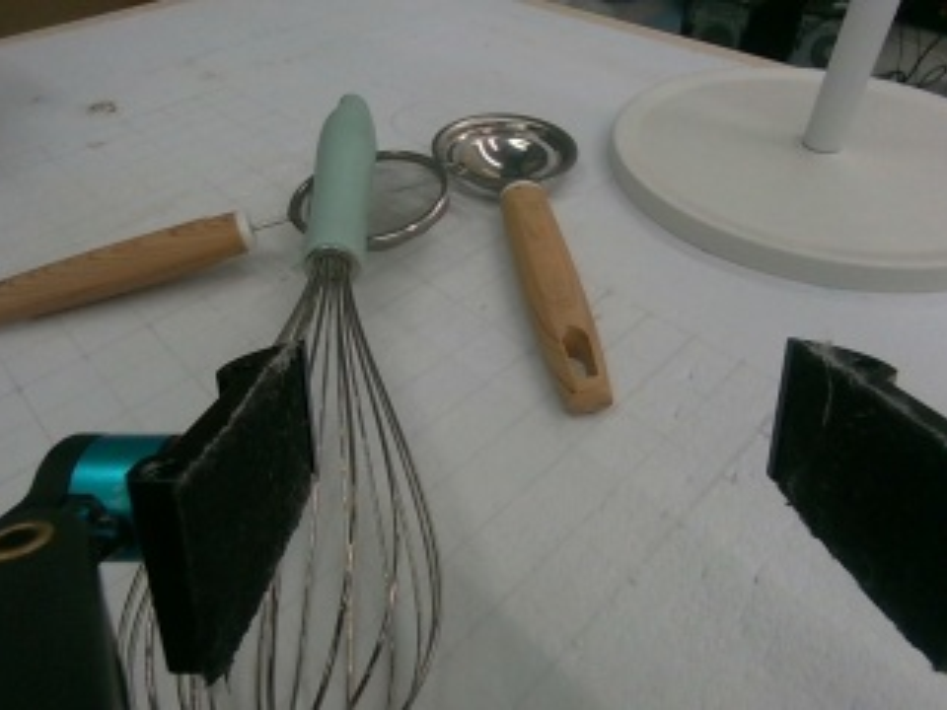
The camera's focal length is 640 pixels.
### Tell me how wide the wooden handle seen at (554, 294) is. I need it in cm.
2.0 centimetres

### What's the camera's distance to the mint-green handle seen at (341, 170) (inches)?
9.5 inches

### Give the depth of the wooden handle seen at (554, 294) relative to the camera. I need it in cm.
22.9 centimetres

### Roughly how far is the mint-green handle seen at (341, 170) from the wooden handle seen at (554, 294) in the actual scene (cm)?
9.3 centimetres

